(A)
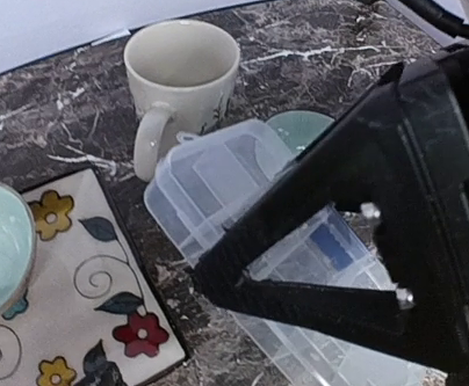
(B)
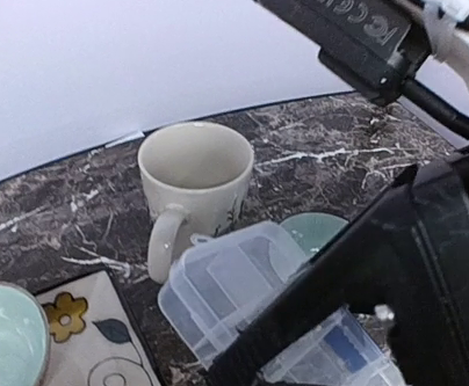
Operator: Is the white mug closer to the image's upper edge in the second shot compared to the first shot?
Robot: no
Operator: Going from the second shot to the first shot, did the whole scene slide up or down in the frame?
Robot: up
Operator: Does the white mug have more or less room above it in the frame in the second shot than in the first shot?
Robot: more
